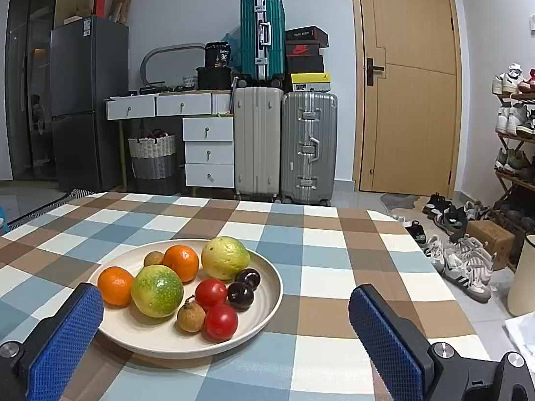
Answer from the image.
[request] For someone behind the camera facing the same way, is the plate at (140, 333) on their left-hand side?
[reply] Yes.
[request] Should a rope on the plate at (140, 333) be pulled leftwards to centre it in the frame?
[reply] No.
